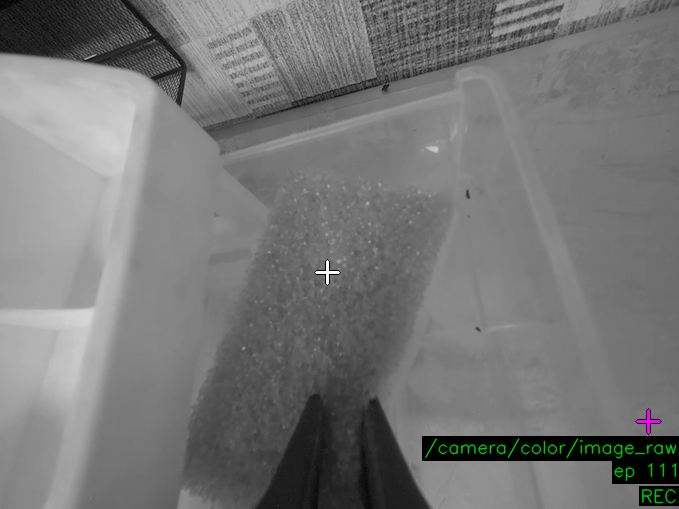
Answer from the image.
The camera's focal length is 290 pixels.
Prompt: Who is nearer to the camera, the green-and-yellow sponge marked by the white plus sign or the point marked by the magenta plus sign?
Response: the green-and-yellow sponge marked by the white plus sign

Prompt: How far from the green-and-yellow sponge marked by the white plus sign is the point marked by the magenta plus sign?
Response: ~25.3 cm

